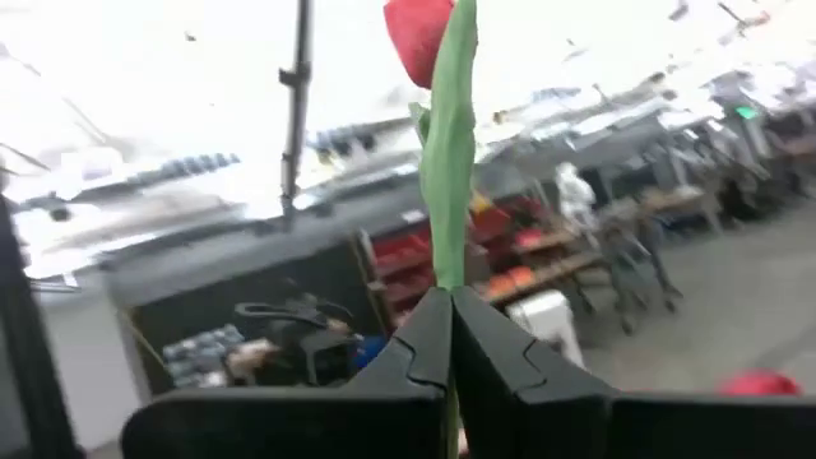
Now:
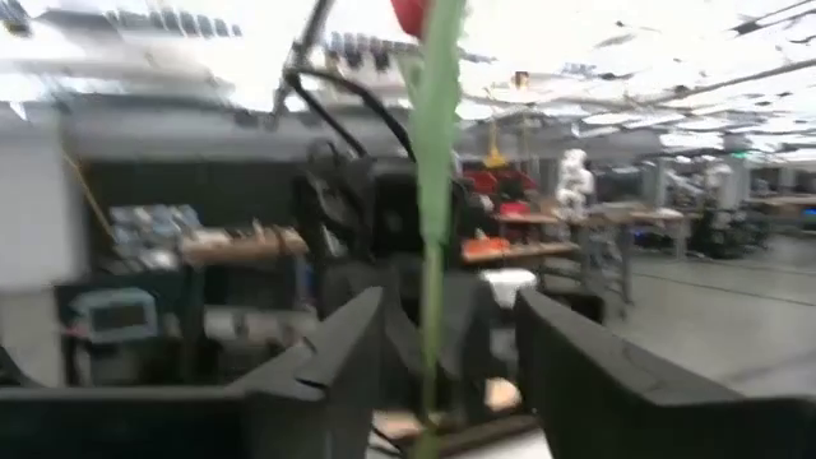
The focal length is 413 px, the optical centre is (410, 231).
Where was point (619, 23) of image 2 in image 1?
[569, 42]
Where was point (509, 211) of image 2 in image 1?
[526, 239]
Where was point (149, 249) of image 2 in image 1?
[203, 374]
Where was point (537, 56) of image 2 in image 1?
[507, 93]
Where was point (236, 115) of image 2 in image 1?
[254, 228]
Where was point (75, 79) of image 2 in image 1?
[113, 241]
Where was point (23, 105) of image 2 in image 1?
[73, 273]
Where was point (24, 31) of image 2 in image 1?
[65, 214]
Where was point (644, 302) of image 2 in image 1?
[691, 289]
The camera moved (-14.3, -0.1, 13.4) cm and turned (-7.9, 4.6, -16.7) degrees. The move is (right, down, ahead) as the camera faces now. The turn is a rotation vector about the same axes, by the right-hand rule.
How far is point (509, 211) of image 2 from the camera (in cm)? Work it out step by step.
Same point in image 1: (526, 239)
Lens distortion: small
Corrected for the turn = (526, 239) rotated by (7.9, -4.6, 16.7) degrees = (493, 211)
Disparity in x = 493 − 509 = -16 px
Pixels from centre = 493 − 410 = 83 px
Depth = (focal length × move right − pixels from centre × move ahead) ÷ disparity = (413 × (-14.3) − 83 × 13.4) ÷ (-16) = (-5905.9 − 1112.2) ÷ (-16) = -7018.1 ÷ (-16) = 438.6 cm
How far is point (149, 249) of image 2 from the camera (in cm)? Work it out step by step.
Same point in image 1: (203, 374)
Lens distortion: small
Corrected for the turn = (203, 374) rotated by (7.9, -4.6, 16.7) degrees = (141, 248)
Disparity in x = 141 − 149 = -8 px, too small to triangulate
Depth ≈ 224.6 cm
